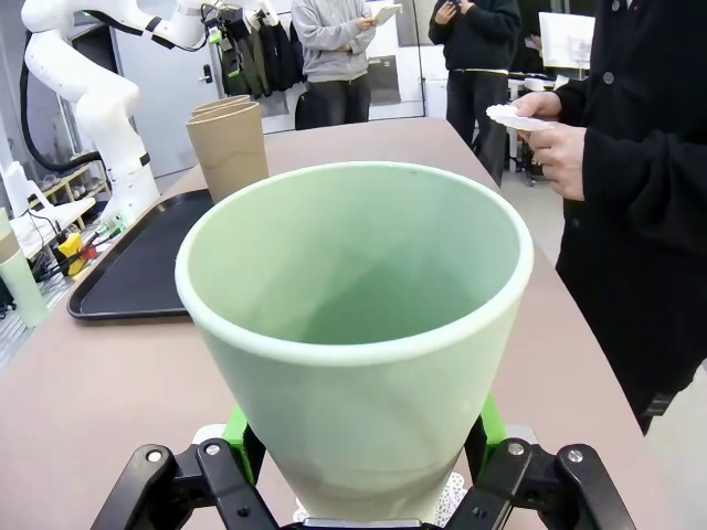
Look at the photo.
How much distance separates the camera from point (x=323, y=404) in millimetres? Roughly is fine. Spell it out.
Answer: Seventy millimetres.
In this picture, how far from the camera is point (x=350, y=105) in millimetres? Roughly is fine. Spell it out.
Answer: Two thousand three hundred forty-four millimetres.
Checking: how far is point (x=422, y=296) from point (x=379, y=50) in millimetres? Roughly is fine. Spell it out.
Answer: Four thousand three hundred eight millimetres.
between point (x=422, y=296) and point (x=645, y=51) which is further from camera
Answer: Point (x=645, y=51).
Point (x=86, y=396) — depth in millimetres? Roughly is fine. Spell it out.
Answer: Two hundred eighty-six millimetres.
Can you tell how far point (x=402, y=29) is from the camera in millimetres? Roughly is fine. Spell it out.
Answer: Three thousand five hundred fifty millimetres.
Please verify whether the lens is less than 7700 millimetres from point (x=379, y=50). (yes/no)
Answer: Yes.
